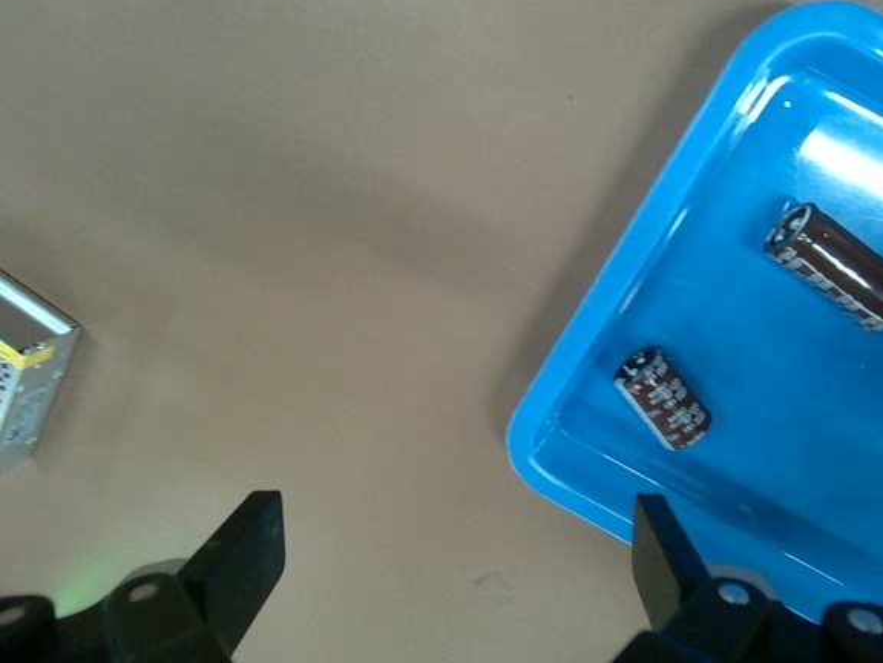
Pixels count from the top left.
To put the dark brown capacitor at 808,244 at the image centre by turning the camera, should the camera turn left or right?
Right
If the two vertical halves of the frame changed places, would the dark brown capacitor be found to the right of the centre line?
No
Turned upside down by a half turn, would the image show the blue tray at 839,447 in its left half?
Yes
